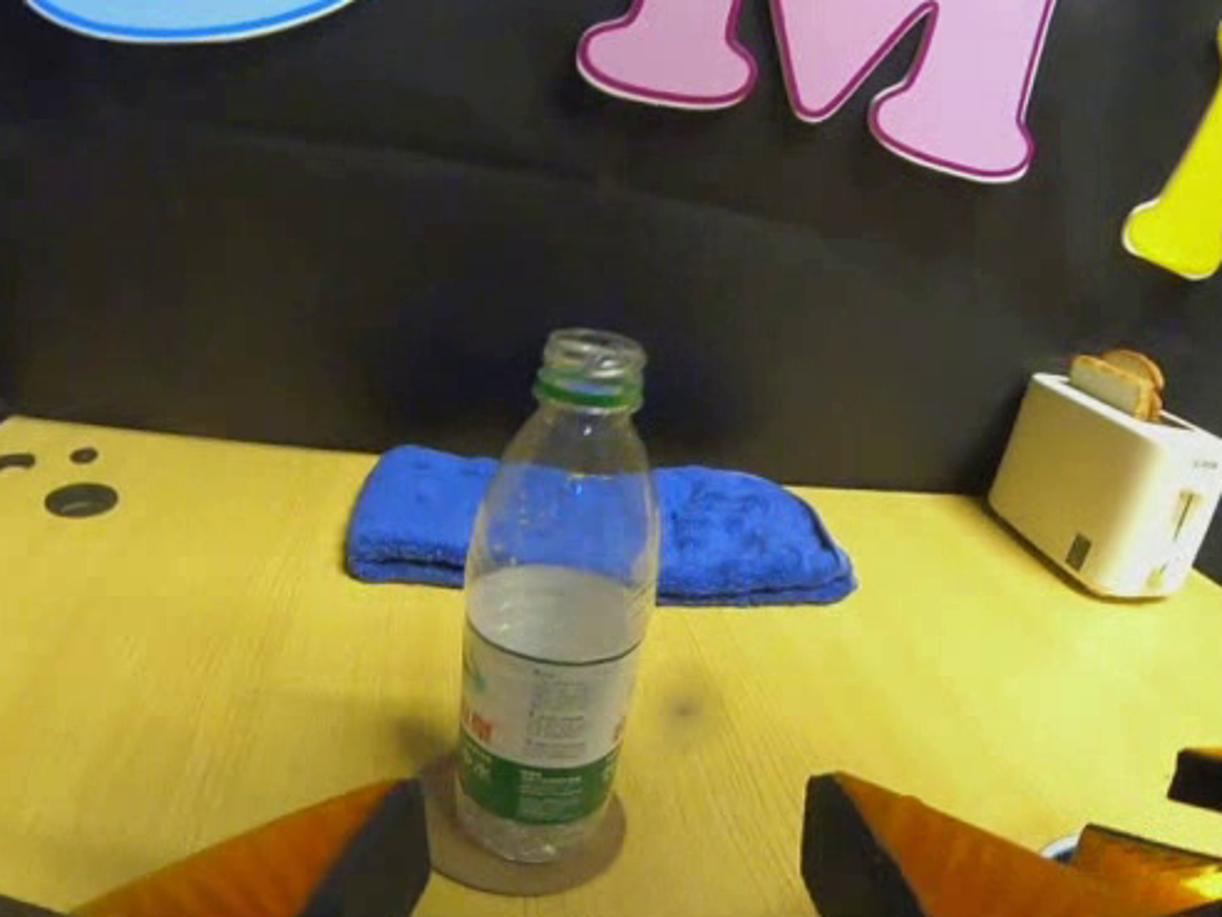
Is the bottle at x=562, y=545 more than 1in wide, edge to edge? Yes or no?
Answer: Yes
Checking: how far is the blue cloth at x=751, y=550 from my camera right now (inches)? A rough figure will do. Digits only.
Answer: 19
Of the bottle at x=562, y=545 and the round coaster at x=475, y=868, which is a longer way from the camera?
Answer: round coaster
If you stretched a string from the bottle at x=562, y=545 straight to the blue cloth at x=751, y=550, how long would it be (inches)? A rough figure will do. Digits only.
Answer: 12
